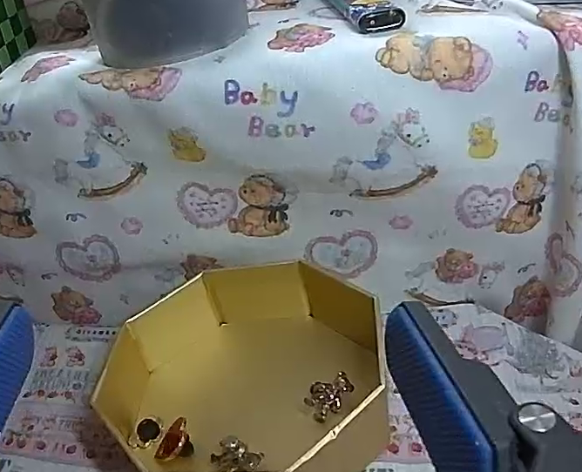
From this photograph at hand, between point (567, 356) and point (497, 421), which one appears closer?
point (497, 421)

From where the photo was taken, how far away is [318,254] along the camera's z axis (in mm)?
270

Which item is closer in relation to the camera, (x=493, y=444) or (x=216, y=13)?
(x=493, y=444)

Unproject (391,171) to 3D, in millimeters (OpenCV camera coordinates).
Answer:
(45, -27, 231)

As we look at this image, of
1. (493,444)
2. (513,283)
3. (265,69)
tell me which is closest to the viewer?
(493,444)

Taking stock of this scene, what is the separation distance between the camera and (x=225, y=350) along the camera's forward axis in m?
0.272

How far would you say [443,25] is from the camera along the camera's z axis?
207 millimetres

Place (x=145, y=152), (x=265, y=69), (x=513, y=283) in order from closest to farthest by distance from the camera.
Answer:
(x=265, y=69), (x=145, y=152), (x=513, y=283)

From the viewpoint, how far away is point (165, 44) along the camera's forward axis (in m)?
0.221

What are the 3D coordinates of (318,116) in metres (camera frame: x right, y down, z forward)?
(0.012, -0.049, 0.215)

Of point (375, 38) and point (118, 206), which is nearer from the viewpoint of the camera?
point (375, 38)

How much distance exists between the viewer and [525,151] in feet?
0.760

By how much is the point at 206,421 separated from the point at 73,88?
16.4 centimetres

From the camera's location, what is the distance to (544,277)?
278 millimetres

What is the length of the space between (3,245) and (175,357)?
0.113 meters

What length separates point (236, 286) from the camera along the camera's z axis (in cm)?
27.2

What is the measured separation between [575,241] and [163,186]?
20.2cm

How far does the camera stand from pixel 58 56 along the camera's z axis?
0.259 metres

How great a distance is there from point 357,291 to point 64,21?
0.243m

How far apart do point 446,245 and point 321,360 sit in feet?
0.273

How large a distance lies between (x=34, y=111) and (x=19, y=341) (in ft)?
0.508

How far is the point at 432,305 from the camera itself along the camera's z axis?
0.290 m

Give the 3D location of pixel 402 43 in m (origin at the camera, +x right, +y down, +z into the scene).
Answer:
(0.047, -0.077, 0.205)
